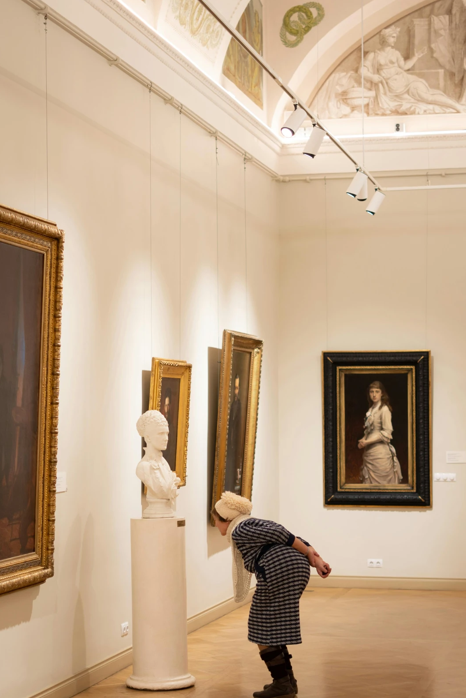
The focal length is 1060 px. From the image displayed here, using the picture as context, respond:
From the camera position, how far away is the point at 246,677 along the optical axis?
32.5ft

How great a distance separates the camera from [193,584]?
12296 mm

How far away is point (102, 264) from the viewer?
32.7 feet

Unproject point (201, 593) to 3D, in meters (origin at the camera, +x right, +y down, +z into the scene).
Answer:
(-0.38, 2.93, 12.56)

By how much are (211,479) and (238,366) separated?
1641 millimetres

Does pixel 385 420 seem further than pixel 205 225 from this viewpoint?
Yes

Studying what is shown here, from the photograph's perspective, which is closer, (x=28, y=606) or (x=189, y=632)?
(x=28, y=606)

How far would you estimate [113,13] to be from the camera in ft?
33.5

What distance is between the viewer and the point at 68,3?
30.6 feet

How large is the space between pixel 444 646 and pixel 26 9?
25.1ft

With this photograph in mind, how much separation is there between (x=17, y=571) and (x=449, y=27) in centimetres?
1174

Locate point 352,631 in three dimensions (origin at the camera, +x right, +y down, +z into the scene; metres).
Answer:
(1.40, 3.31, 12.30)

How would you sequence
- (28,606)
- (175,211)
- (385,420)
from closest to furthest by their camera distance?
(28,606)
(175,211)
(385,420)

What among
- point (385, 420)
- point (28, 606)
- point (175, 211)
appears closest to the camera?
point (28, 606)

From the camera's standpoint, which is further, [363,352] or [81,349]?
[363,352]

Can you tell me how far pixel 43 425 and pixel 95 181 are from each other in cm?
254

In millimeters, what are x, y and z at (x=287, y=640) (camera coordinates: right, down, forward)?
(467, 2483, 8947)

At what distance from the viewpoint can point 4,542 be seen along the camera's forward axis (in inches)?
313

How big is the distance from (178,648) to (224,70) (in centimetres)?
803

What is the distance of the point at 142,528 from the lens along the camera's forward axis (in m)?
9.37

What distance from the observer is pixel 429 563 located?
15.7 metres

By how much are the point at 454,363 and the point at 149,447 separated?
7.37 m

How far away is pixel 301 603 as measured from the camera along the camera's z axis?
1442cm
